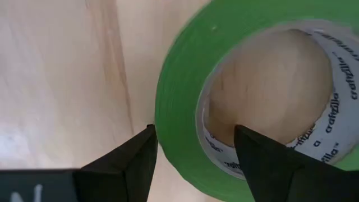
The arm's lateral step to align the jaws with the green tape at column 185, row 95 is 8mm to the left.
